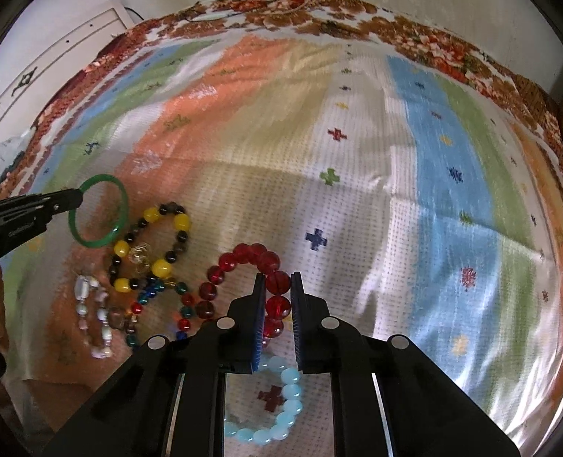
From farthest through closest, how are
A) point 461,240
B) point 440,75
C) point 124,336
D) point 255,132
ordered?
1. point 440,75
2. point 255,132
3. point 461,240
4. point 124,336

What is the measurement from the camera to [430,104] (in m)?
0.25

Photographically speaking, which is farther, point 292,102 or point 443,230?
point 292,102

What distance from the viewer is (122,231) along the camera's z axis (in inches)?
6.74

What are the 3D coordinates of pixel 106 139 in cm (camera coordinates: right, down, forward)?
(-25.2, -12.8, 23.2)

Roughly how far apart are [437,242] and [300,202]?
0.399 feet

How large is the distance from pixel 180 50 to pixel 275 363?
621mm

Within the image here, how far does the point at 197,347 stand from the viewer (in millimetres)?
60

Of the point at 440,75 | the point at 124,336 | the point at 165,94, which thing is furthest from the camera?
the point at 440,75

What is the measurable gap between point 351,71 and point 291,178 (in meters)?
0.25

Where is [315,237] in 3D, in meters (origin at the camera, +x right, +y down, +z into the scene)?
(0.024, 0.006, 0.162)

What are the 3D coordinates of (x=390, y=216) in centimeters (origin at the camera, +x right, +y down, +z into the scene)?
(8.7, -0.9, 16.6)

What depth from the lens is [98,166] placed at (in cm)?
20.9

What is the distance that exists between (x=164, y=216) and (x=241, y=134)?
0.368ft

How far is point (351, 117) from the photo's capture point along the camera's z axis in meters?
0.22

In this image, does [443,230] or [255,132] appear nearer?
[443,230]

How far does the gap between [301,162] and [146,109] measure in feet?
0.82

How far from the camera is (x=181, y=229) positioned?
0.541ft

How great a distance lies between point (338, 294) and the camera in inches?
5.65

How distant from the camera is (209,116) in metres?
0.23

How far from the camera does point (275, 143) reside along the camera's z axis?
20.5 cm

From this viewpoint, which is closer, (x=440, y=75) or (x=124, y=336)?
(x=124, y=336)

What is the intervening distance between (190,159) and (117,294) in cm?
14.4
